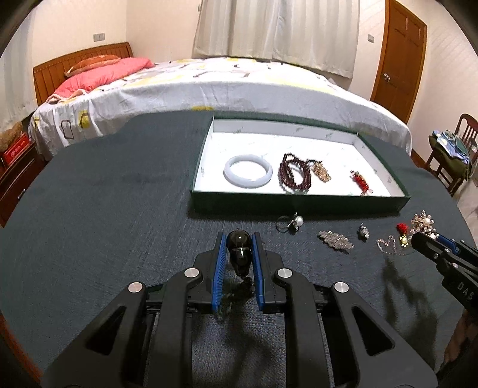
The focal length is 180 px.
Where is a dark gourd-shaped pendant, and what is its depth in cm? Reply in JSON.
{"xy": [238, 248], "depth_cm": 11.2}
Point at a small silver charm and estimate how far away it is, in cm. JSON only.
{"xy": [364, 231], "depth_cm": 18.7}
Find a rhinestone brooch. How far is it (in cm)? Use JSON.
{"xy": [336, 239], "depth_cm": 18.1}
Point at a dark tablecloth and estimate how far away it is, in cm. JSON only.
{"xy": [104, 209], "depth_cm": 20.0}
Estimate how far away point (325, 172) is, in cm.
27.2
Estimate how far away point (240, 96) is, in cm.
50.9
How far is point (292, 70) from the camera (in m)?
1.001
